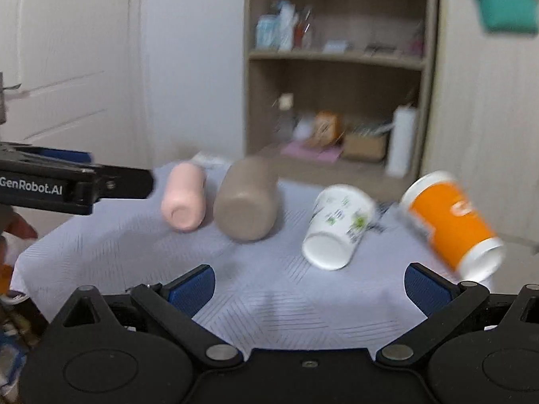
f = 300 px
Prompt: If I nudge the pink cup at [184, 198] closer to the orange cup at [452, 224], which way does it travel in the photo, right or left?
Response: right

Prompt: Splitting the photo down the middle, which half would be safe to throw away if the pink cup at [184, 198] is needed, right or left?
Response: right

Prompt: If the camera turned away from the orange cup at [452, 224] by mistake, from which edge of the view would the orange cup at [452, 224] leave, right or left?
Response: right

